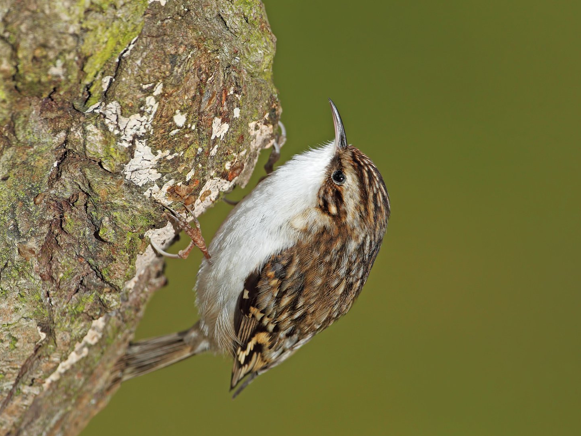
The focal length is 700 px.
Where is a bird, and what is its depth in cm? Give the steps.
Position in the image: (280, 263)
Endpoints: (128, 378), (372, 163)
Apparent size = √((372 - 128)² + (378 - 163)²) = 325 px
Real size ≈ 9.0 cm
Depth = focal length × real size / apparent size = 700 × 9.0 / 325 = 19.4 cm
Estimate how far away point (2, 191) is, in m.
0.157
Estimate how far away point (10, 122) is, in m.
0.149
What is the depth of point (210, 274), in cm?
20.1
